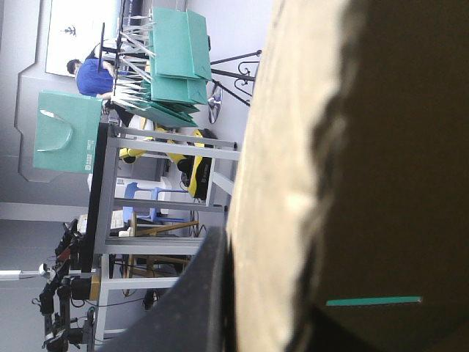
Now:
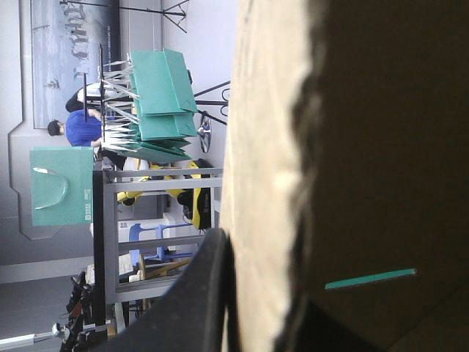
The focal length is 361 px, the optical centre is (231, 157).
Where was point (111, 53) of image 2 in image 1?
[132, 6]
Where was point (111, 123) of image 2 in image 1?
[123, 78]
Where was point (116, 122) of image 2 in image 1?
[128, 78]
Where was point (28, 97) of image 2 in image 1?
[43, 38]
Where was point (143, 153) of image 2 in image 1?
[151, 113]
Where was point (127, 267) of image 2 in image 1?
[118, 222]
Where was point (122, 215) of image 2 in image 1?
[120, 172]
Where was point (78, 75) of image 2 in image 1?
[96, 24]
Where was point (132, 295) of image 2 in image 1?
[120, 249]
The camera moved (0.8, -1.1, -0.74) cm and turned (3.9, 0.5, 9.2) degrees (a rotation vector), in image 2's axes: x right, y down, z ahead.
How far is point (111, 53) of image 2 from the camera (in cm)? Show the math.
Same point in image 1: (132, 6)
Lens distortion: small
Without the rotation = (132, 6) rotated by (-3.9, -0.5, -9.2) degrees = (111, 51)
Shift in y = 51 − 53 = -2 px, too small to triangulate
Depth ≈ 574.9 cm
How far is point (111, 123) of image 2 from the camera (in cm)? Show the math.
Same point in image 1: (123, 78)
Lens distortion: small
Without the rotation = (123, 78) rotated by (-3.9, -0.5, -9.2) degrees = (112, 121)
Shift in y = 121 − 123 = -2 px, too small to triangulate
Depth ≈ 254.5 cm
